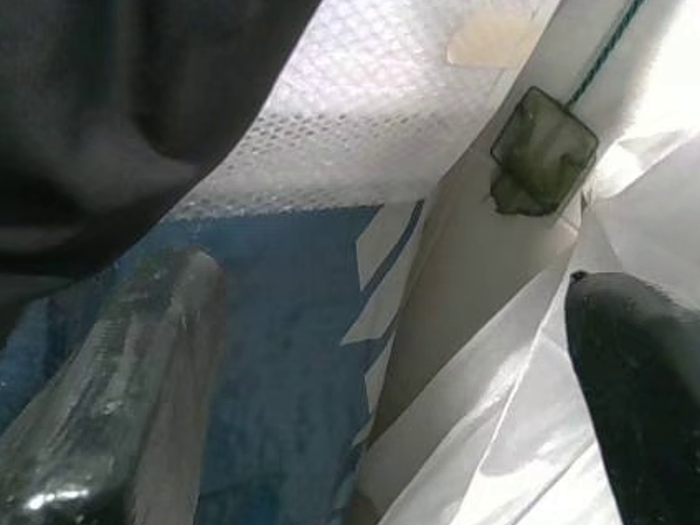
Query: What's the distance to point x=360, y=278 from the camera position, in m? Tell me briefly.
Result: Along the camera's viewing axis, point x=360, y=278 is 0.488 m out.
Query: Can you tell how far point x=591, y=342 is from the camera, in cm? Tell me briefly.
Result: The camera sees point x=591, y=342 at a depth of 9.3 cm.
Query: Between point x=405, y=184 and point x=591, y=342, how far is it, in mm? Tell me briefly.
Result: The direct distance between point x=591, y=342 and point x=405, y=184 works out to 367 mm.
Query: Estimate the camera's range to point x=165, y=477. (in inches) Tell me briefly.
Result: Point x=165, y=477 is at a depth of 2.7 in.
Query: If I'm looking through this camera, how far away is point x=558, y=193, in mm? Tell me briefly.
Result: In this image, the depth of point x=558, y=193 is roughly 557 mm.
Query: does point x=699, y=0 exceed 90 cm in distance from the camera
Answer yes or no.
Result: no
